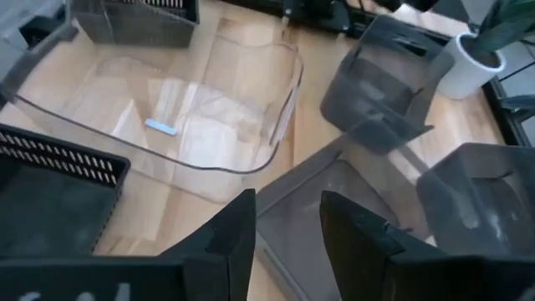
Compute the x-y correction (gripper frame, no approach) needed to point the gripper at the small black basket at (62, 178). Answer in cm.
Left by 22.1 cm; down by 6.8 cm.
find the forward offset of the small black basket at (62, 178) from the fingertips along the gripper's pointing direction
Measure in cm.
About 15.4 cm.
